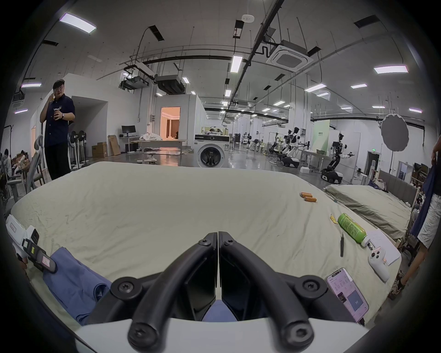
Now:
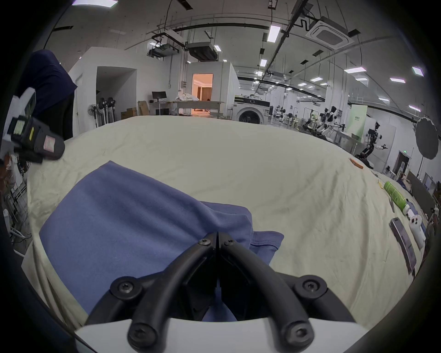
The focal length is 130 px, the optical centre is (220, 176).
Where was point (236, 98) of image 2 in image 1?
[197, 136]
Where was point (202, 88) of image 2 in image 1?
[171, 120]
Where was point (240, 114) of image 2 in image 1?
[201, 151]
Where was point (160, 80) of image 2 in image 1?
[130, 113]
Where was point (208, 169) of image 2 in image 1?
[134, 249]
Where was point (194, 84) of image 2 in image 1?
[163, 117]
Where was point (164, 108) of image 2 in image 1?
[133, 142]
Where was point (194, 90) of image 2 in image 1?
[163, 123]
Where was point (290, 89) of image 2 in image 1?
[255, 115]
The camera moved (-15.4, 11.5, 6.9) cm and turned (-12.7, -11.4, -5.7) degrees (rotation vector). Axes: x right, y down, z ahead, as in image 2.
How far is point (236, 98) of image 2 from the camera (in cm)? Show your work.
Match in image 1: (197, 136)
Lens distortion: too large to triangulate
Estimated depth ~ 185.2 cm
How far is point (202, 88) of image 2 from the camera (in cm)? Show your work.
Match in image 1: (171, 120)
Lens distortion: too large to triangulate
Estimated depth ~ 635.8 cm
